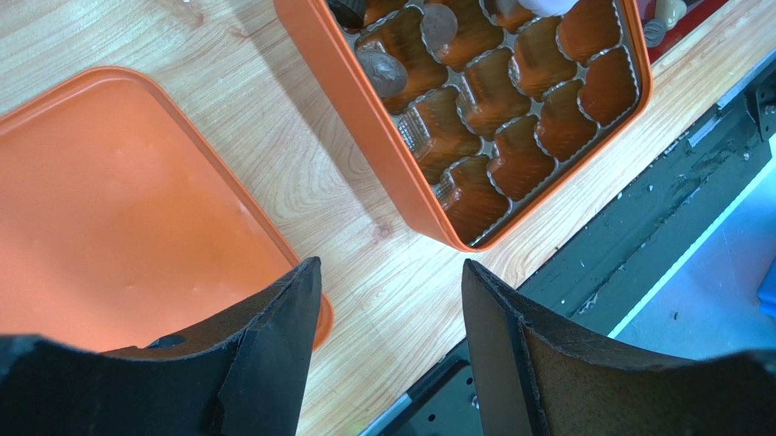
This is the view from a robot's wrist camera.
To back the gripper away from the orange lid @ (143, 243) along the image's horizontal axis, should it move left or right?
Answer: right
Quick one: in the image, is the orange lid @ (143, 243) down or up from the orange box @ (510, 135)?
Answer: down
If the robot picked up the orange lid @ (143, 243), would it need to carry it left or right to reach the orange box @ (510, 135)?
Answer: right
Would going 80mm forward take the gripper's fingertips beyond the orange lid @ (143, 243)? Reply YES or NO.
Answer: YES
